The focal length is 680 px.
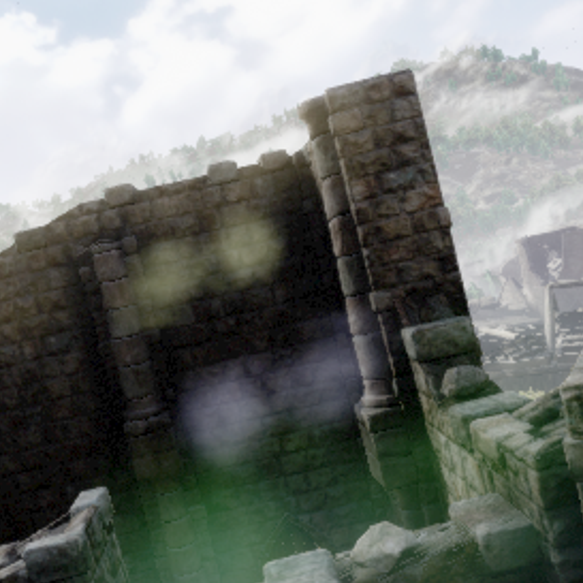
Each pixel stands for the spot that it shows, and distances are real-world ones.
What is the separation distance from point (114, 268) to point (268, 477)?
5.77m

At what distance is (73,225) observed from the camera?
14631mm

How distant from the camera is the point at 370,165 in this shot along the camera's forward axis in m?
10.2

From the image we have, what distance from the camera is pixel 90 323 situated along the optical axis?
581 inches

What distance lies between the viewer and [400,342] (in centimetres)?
1028

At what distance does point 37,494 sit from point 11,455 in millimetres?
1040

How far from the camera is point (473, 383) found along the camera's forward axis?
29.5 feet

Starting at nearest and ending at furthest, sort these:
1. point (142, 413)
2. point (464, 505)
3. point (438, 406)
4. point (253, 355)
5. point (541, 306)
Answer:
point (464, 505), point (438, 406), point (142, 413), point (253, 355), point (541, 306)

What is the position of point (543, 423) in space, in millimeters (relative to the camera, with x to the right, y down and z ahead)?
(2377, 1274, 6681)

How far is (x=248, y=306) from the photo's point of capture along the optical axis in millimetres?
15110

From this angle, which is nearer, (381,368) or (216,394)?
(381,368)

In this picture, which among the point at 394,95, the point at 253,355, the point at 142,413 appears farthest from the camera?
the point at 253,355

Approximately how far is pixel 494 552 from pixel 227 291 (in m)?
9.94

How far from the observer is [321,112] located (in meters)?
10.4

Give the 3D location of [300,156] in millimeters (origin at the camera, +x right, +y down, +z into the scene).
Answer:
(136, -2845, 14769)

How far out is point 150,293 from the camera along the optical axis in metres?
14.9

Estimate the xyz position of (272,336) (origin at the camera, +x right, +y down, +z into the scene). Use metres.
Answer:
(-0.47, 1.02, 15.16)

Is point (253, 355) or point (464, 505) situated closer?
point (464, 505)

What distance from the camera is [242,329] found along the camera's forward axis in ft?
49.6

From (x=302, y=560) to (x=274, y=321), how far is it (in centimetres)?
900

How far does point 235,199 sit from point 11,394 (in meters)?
6.56

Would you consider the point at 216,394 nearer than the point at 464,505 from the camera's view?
No

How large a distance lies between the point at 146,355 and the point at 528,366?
26911 mm
